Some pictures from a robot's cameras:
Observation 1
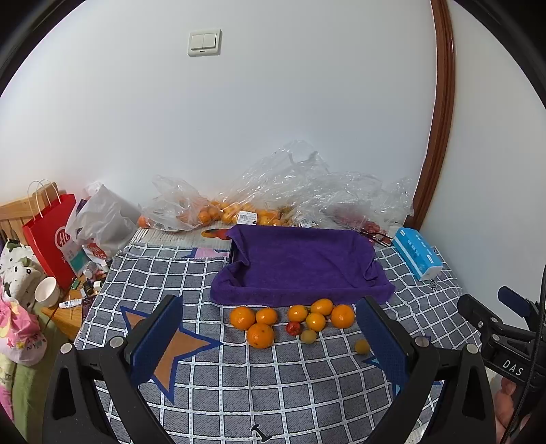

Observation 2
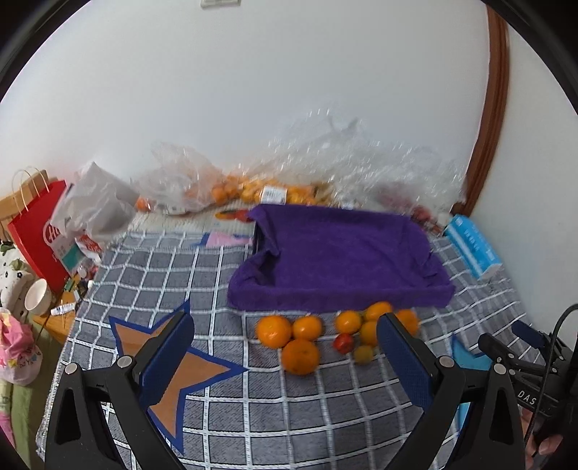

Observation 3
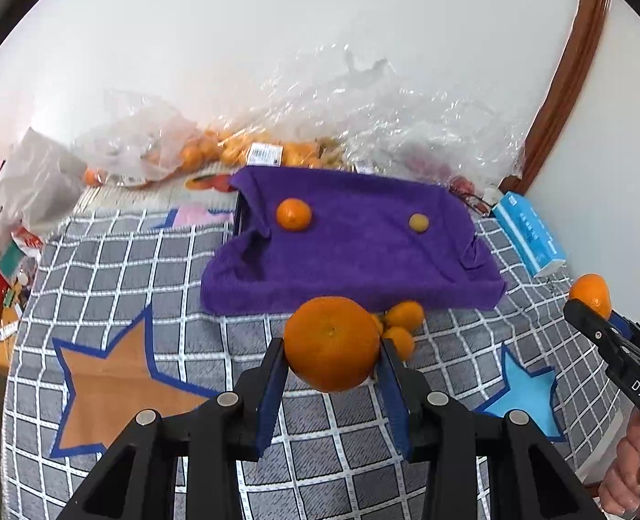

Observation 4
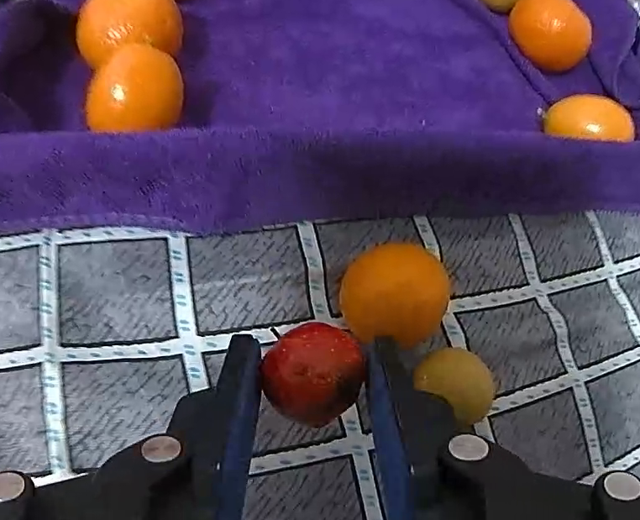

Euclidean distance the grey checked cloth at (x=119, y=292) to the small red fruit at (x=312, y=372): 7.1 centimetres
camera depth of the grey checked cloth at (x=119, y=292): 14.8 centimetres
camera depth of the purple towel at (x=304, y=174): 15.2 centimetres
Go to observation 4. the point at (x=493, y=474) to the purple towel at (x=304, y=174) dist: 10.4 centimetres
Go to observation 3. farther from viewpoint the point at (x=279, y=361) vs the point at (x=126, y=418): the point at (x=126, y=418)
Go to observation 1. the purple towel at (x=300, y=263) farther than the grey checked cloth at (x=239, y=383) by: 22.7 centimetres
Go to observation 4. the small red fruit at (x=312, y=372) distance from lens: 11.2 centimetres
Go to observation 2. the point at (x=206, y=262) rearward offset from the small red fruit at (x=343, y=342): 9.7 centimetres
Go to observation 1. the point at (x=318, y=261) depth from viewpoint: 47.4 centimetres
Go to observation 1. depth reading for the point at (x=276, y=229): 51.9 centimetres
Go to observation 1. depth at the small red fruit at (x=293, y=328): 31.5 centimetres
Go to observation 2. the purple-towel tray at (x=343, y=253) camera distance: 37.7 centimetres
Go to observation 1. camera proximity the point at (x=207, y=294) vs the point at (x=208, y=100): the point at (x=207, y=294)
